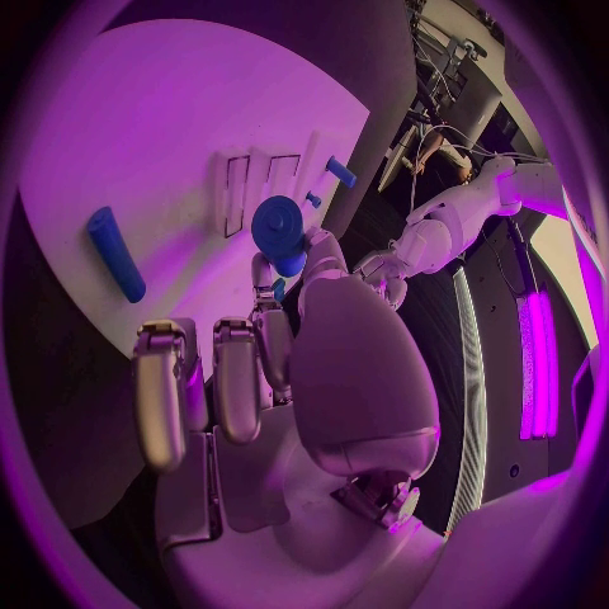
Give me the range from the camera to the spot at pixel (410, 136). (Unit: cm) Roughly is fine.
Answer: 103 cm.
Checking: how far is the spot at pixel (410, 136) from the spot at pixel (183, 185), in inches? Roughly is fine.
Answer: 71 in.
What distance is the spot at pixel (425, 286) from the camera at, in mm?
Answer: 1572 mm.
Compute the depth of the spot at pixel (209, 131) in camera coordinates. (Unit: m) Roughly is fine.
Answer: 0.07 m.
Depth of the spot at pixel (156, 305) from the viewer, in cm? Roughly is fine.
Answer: 11 cm.
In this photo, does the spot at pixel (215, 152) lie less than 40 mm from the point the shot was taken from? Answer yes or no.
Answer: No.
